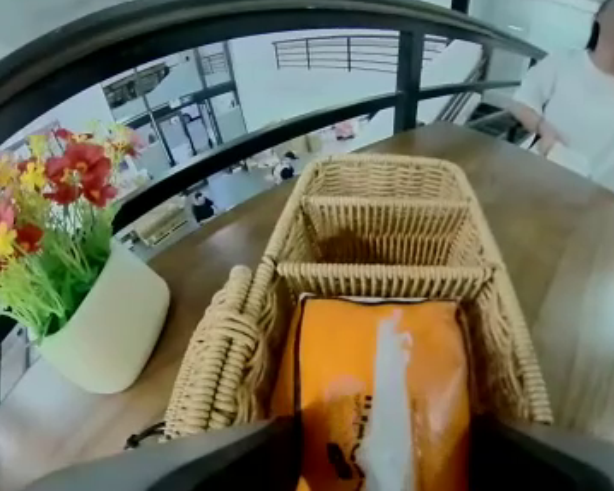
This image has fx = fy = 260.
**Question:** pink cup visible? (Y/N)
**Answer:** N

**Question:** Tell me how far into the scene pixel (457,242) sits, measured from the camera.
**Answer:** approx. 16.8 cm

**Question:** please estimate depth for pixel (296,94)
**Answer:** approx. 731.0 cm

